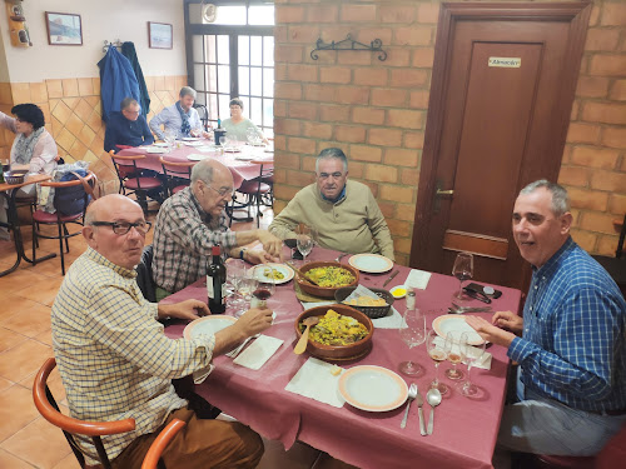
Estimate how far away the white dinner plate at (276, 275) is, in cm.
245.5
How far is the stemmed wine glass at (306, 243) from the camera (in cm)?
257.6
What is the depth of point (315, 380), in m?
1.627
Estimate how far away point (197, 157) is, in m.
5.398
